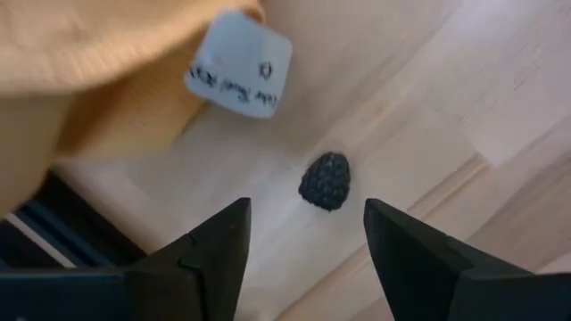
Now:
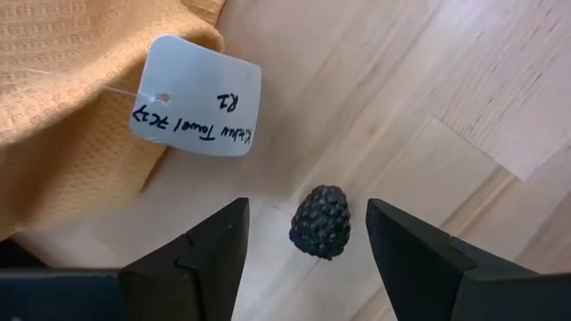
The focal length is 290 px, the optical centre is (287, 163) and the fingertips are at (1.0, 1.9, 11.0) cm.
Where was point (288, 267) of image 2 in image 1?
[295, 214]
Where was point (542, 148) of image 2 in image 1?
[513, 143]
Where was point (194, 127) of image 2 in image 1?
[235, 89]
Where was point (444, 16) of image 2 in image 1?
[456, 17]
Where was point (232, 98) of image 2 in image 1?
[269, 69]
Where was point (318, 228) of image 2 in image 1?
[323, 184]
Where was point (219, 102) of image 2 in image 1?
[258, 71]
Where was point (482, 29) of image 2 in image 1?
[485, 34]
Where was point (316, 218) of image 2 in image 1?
[323, 176]
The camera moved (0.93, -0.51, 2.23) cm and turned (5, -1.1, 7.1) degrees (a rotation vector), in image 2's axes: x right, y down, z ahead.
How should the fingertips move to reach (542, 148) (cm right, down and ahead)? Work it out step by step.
In image 1: (513, 143)
Lens distortion: small
Corrected for the turn = (513, 143) rotated by (-5, 1.1, -7.1) degrees = (518, 140)
Parallax in x = 518 - 542 = -24 px
Pixels from centre = 518 - 287 = 231 px
Depth = (focal length * move right - pixels from centre * move ahead) / parallax = (290 * 0.93 - 231 * 2.23) / (-24) = (269.7 - 515.13) / (-24) = -245.43 / (-24) = 10.2 cm
Right of the camera = (x - centre x) * depth / focal length = (542 - 287) * 10.2 / 290 = 9.0 cm
Down from the camera = (y - centre y) * depth / focal length = (148 - 163) * 10.2 / 290 = -0.5 cm
From the fingertips = (right, down, depth) - fingertips = (9.0, -0.5, 10.2) - (1.0, 1.9, 11.0) = (8.0, -2.4, -0.8) cm
Would the fingertips close on that exact spot? no
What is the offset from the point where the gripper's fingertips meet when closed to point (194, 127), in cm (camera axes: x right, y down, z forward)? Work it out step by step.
In image 1: (235, 89)
Lens distortion: small
Corrected for the turn = (235, 89) rotated by (-5, 1.1, -7.1) degrees = (235, 122)
Parallax in x = 235 - 194 = 41 px
Pixels from centre = 235 - 287 = -52 px
Depth = (focal length * move right - pixels from centre * move ahead) / parallax = (290 * 0.93 - (-52) * 2.23) / 41 = (269.7 - (-115.96)) / 41 = 385.66 / 41 = 9.4 cm
Right of the camera = (x - centre x) * depth / focal length = (194 - 287) * 9.4 / 290 = -3.0 cm
Down from the camera = (y - centre y) * depth / focal length = (127 - 163) * 9.4 / 290 = -1.2 cm
From the fingertips = (right, down, depth) - fingertips = (-3.0, -1.2, 9.4) - (1.0, 1.9, 11.0) = (-4.0, -3.1, -1.6) cm
Would the fingertips close on that exact spot? no
